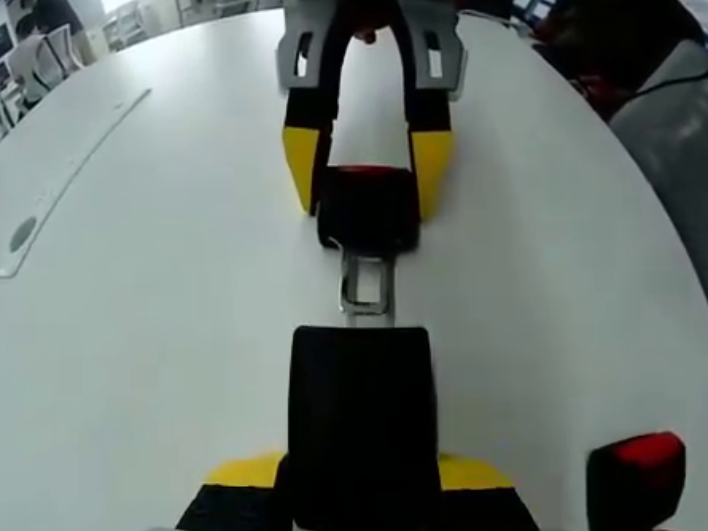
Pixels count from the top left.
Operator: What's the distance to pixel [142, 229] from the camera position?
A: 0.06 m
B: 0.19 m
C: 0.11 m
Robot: B
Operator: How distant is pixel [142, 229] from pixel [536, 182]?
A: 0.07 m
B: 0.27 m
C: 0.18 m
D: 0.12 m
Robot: B
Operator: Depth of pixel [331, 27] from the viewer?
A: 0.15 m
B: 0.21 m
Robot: A
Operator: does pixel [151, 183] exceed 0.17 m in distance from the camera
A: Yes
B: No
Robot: A
